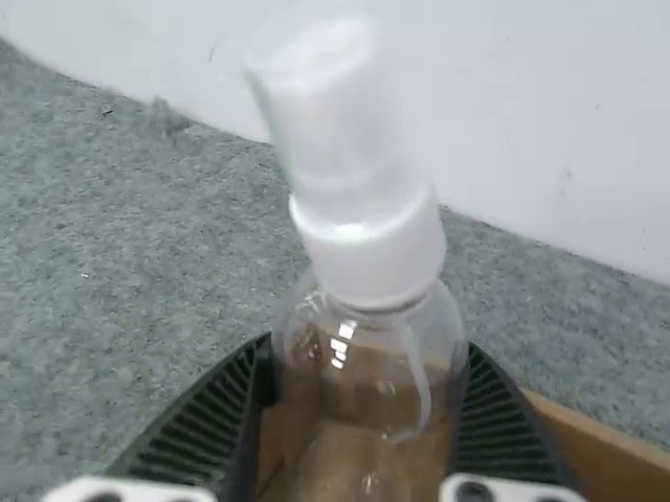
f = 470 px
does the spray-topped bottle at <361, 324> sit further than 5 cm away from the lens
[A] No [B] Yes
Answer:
B
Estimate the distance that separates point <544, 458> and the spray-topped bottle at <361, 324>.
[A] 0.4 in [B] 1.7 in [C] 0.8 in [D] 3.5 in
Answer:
B
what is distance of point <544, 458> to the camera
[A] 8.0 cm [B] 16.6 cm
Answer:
A
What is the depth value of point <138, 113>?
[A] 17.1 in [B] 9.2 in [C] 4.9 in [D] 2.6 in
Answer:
A
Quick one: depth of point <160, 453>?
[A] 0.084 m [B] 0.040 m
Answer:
A
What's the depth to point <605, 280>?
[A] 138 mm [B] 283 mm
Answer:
B
